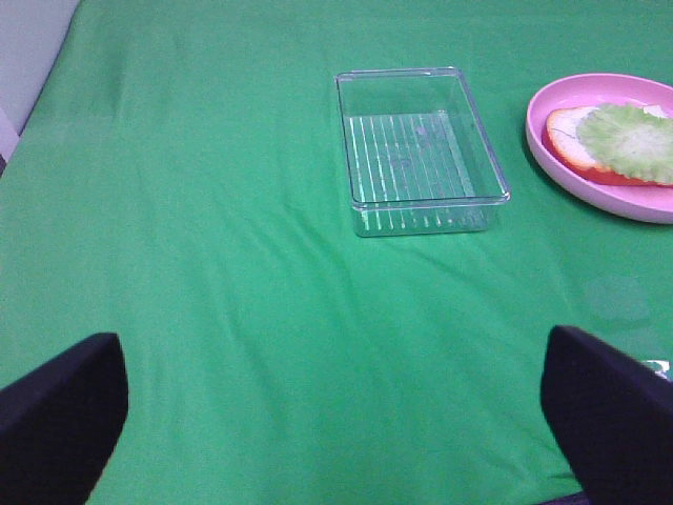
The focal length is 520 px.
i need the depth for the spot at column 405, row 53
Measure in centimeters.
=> Approx. 65.8 centimeters
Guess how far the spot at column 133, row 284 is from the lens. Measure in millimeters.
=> Approx. 430 millimeters
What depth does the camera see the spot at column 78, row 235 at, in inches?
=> Approx. 18.2 inches
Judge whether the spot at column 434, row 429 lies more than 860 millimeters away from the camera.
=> No
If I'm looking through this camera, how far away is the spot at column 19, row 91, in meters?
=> Approx. 0.557 meters
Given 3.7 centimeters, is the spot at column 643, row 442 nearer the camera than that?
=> No
